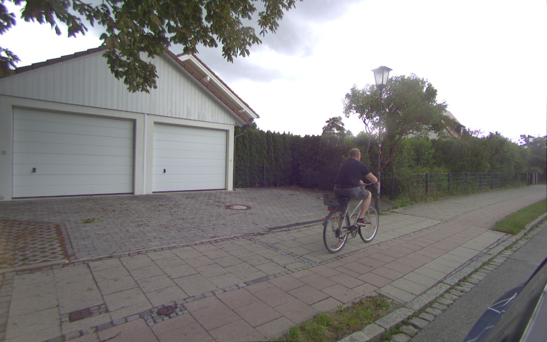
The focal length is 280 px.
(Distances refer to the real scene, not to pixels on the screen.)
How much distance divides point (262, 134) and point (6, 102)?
934 cm

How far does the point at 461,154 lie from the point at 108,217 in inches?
658

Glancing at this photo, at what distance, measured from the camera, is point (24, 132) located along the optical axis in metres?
7.25

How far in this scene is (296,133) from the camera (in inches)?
609

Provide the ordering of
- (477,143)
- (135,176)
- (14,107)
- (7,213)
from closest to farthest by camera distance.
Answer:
(7,213) → (14,107) → (135,176) → (477,143)

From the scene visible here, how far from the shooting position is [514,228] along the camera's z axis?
6.71 m

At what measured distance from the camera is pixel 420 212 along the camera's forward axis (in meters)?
8.61

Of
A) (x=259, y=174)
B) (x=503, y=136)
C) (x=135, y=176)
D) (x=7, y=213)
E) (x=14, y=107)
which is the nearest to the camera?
(x=7, y=213)

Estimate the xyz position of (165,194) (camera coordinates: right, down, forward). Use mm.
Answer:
(-3355, 827, 9143)

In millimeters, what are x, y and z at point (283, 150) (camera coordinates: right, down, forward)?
(705, -885, 14784)

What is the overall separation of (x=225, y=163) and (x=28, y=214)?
6.27 metres

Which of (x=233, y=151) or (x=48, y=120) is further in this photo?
(x=233, y=151)

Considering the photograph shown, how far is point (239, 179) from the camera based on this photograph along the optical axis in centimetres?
1286

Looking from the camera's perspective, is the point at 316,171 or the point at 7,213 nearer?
the point at 7,213

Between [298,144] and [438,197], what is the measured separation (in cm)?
687

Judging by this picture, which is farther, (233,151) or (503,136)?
(503,136)

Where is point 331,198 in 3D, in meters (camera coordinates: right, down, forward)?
(0.99, 0.48, 4.53)

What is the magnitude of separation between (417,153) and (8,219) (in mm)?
15324

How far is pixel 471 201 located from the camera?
1115cm

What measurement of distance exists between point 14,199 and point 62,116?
2312 mm

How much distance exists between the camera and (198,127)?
1032 cm

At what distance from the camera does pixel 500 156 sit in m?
19.7

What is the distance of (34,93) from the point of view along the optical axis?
23.6 feet
